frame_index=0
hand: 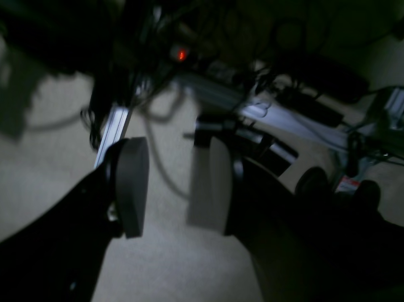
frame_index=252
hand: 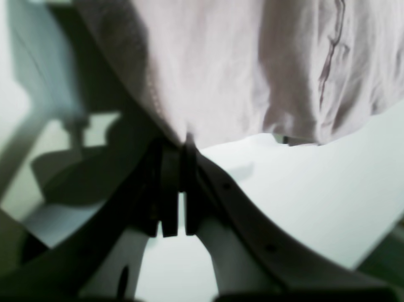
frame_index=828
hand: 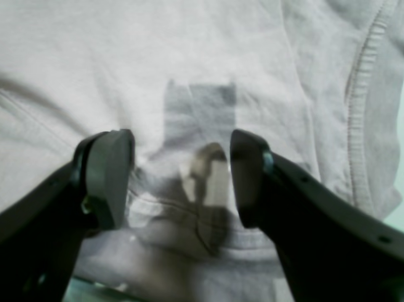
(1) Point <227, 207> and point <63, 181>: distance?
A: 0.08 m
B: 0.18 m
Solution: A
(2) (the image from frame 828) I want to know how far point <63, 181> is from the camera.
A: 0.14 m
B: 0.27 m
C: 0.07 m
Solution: C
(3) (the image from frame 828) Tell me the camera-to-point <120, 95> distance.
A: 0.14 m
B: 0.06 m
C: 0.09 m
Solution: A
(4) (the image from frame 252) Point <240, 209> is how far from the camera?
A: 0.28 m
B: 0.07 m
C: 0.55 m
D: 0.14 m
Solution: B
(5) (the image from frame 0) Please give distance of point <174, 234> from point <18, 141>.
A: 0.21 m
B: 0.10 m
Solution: A
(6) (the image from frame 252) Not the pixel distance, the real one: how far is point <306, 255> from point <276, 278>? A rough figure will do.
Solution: 0.01 m
